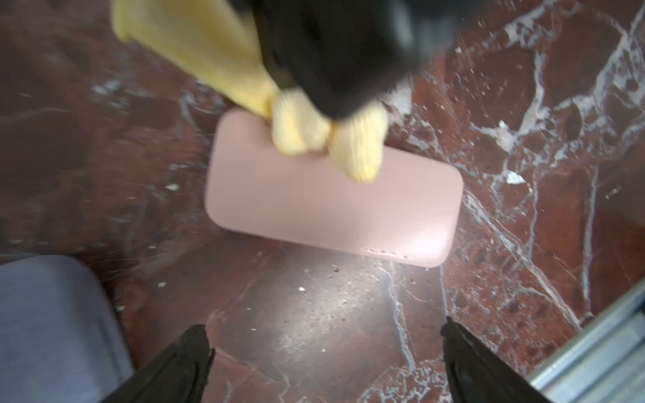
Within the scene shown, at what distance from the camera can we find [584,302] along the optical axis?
21.1 centimetres

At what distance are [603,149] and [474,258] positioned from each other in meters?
0.149

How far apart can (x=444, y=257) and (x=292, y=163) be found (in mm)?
122

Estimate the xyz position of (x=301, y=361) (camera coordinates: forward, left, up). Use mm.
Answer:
(182, 16, -115)

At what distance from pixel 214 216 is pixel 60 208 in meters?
0.104

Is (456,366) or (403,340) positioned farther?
(403,340)

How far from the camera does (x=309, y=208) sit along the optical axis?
154 mm

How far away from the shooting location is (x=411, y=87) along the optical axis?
0.596 feet

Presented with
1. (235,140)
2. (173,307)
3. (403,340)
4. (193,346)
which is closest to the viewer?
(193,346)

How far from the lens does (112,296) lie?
165 mm

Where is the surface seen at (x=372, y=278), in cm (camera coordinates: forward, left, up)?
(18.6, -3.9, -5.7)

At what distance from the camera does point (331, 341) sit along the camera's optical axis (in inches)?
7.26

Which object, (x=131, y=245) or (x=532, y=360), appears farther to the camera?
(x=532, y=360)

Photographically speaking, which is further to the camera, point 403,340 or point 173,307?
point 403,340

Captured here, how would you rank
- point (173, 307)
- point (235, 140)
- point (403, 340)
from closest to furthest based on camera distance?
point (235, 140)
point (173, 307)
point (403, 340)

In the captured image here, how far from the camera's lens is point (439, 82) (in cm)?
18.4

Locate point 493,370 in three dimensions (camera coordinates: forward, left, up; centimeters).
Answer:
(6.3, -4.6, -4.3)

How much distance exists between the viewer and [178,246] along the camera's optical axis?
0.168 meters

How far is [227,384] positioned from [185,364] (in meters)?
0.134

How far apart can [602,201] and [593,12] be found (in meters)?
0.151

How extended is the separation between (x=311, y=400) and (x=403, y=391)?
0.076m

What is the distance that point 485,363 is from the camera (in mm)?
67

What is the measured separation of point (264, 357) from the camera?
0.179 m
